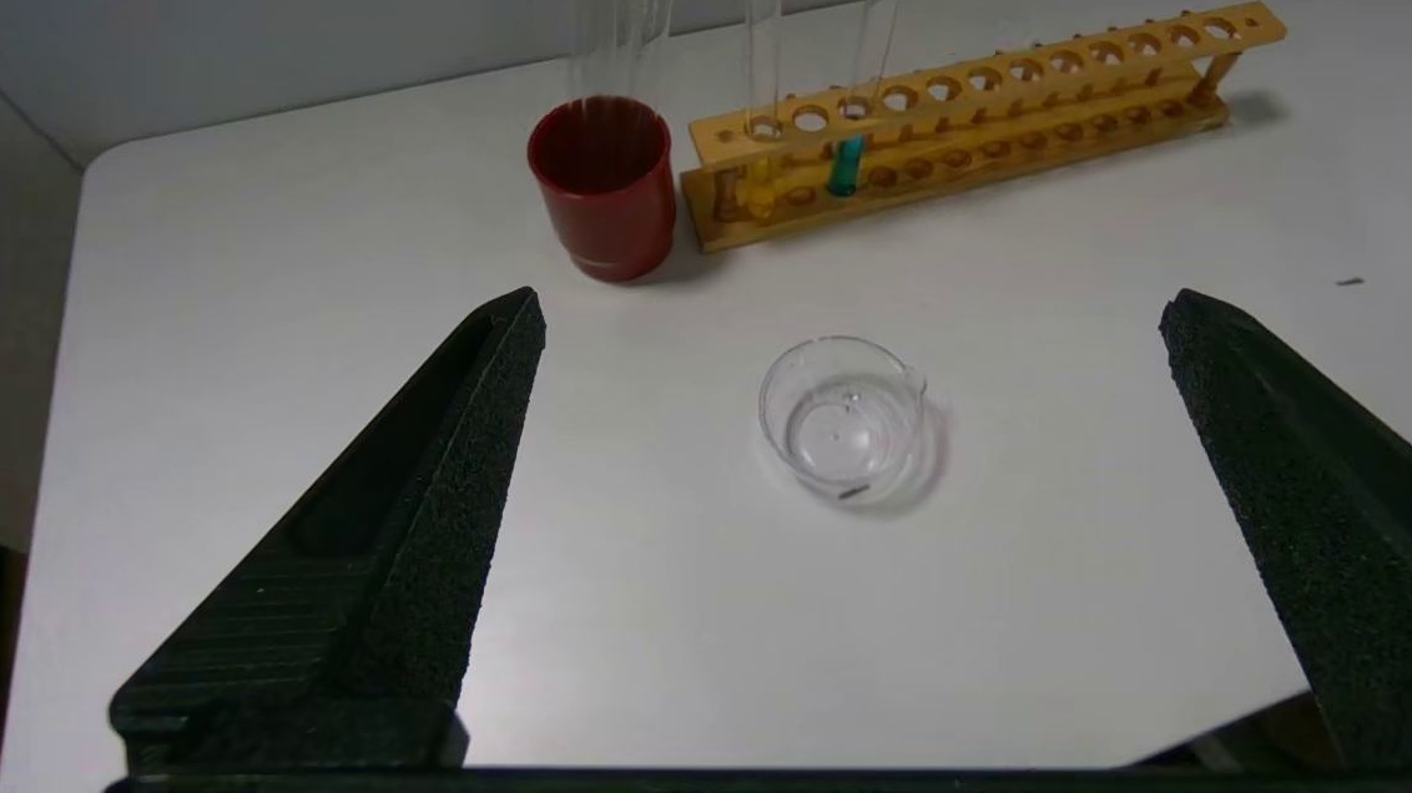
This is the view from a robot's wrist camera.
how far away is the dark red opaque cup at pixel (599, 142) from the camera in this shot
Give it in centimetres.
49.0cm
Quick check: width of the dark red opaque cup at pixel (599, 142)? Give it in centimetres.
7.2cm
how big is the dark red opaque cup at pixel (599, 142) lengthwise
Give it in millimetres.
107mm
